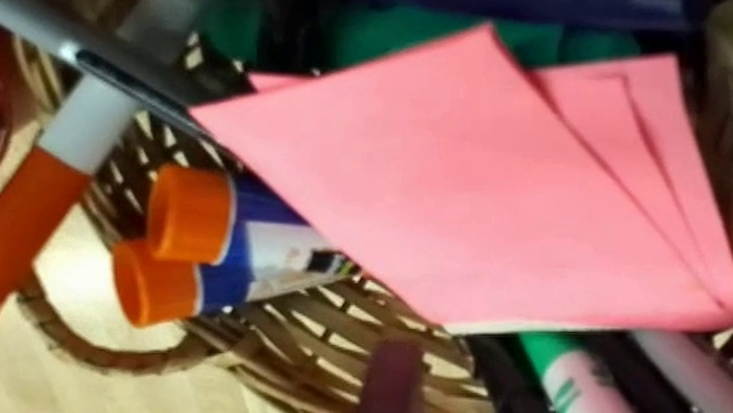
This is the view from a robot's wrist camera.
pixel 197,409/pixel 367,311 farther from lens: pixel 197,409
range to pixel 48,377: 48 centimeters
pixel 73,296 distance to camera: 44 centimeters
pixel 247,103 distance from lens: 17 centimeters
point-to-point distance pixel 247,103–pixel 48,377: 35 centimeters
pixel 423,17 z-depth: 17 centimeters
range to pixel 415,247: 18 centimeters
